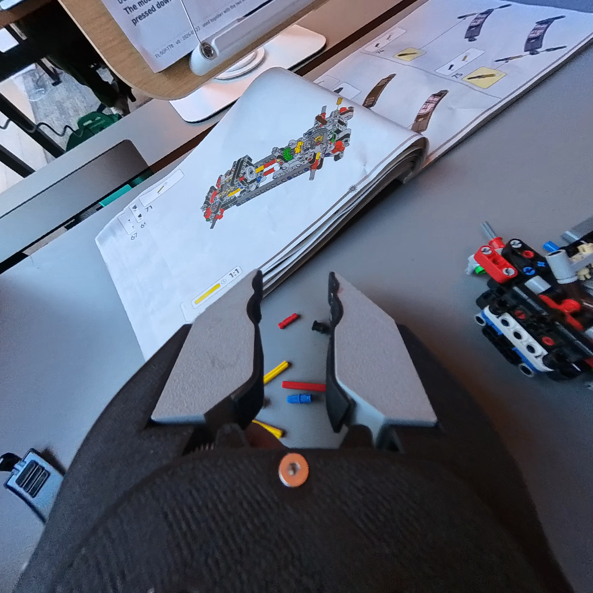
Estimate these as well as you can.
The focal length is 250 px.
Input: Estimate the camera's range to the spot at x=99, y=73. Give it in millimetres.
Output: about 1802 mm
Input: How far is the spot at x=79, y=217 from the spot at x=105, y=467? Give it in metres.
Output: about 0.354 m
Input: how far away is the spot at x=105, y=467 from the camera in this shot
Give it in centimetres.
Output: about 5.4 cm
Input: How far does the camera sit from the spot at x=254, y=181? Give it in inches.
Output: about 8.9 in
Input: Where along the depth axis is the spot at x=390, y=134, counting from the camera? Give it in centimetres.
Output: about 18.7 cm
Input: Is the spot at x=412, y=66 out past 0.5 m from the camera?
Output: no
